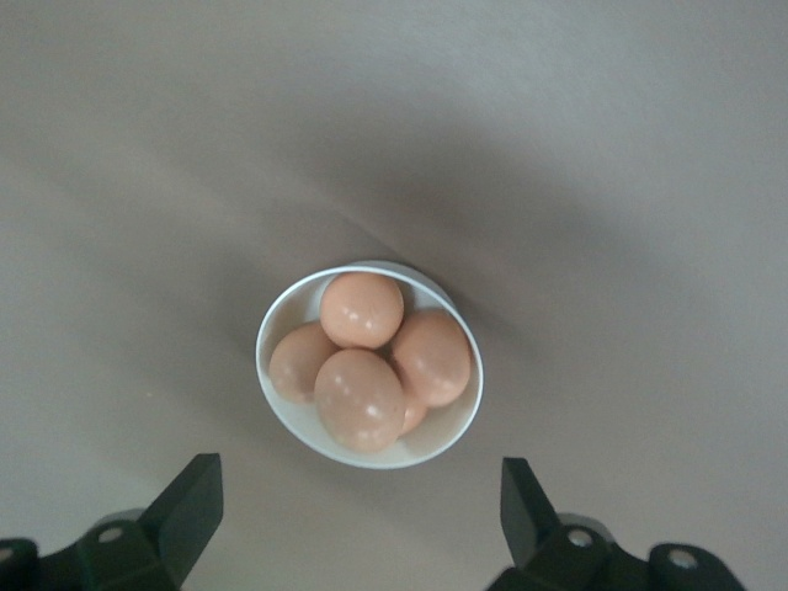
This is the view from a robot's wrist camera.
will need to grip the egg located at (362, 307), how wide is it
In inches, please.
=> 1.6
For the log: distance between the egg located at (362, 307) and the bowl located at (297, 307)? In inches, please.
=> 1.9
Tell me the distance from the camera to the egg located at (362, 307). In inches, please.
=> 8.9
